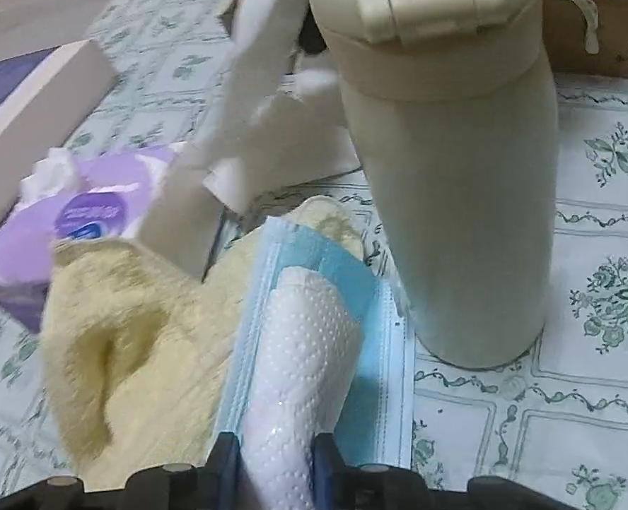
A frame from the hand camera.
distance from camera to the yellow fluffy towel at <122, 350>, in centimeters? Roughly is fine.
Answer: 23 centimeters
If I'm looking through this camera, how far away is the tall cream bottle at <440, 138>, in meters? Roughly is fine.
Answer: 0.13 meters
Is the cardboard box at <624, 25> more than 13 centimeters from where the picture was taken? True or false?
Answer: True
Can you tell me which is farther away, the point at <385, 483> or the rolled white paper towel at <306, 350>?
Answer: The rolled white paper towel at <306, 350>
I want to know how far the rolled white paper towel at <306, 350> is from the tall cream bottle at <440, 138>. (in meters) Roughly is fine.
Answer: 0.07 meters
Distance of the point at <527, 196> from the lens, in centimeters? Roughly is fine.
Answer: 15 centimeters
